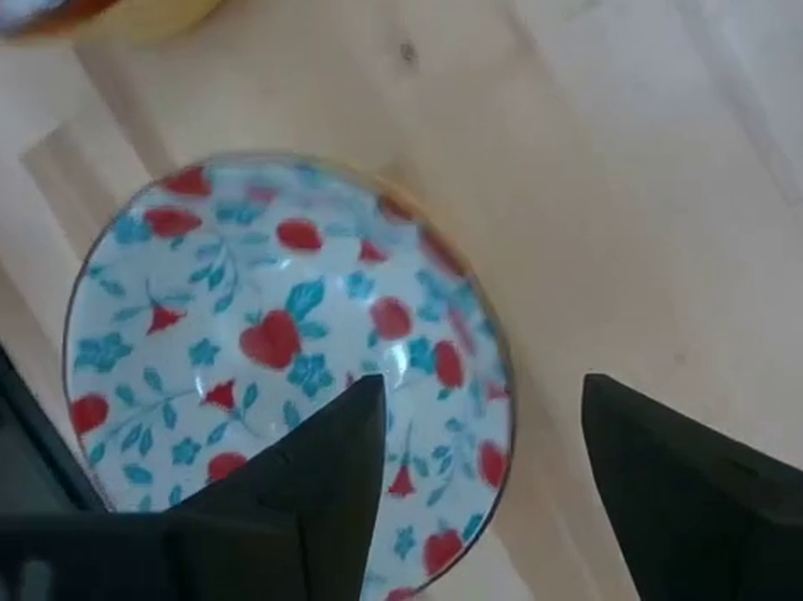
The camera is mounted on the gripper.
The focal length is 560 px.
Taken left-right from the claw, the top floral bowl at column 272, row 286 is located 6.1cm left.
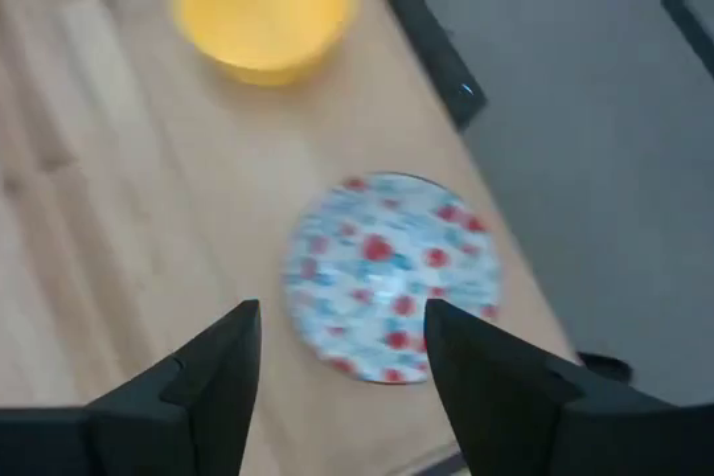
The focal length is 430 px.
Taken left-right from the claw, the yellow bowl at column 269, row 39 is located 3.4cm left.
